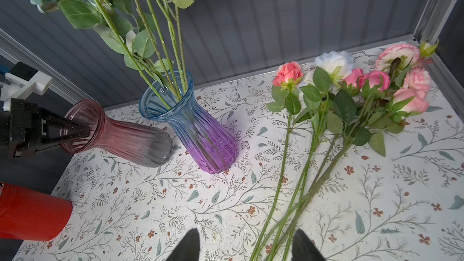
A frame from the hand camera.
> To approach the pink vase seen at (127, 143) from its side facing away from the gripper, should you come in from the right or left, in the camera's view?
Left
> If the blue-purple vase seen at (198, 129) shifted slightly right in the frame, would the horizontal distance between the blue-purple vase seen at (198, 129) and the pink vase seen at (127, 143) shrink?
No
